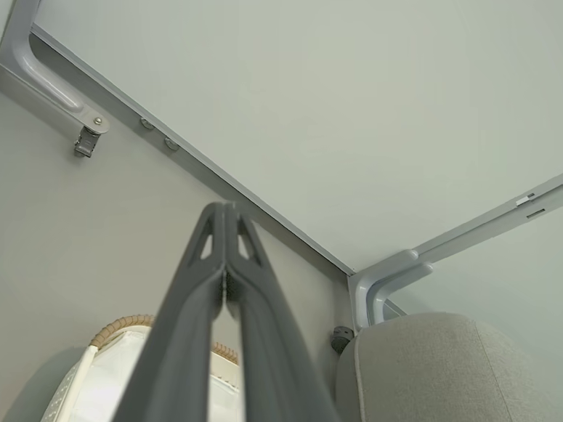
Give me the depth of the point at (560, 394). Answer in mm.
approx. 666 millimeters
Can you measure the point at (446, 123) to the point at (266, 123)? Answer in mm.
approx. 324 millimeters
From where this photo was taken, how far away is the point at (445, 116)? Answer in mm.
approx. 684 millimeters
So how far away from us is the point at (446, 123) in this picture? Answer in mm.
approx. 694 millimeters
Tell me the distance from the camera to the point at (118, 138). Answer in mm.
approx. 697 millimeters
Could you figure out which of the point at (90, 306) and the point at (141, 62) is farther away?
the point at (141, 62)
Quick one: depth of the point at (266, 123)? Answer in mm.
approx. 697 millimeters
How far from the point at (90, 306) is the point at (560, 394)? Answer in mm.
approx. 776 millimeters
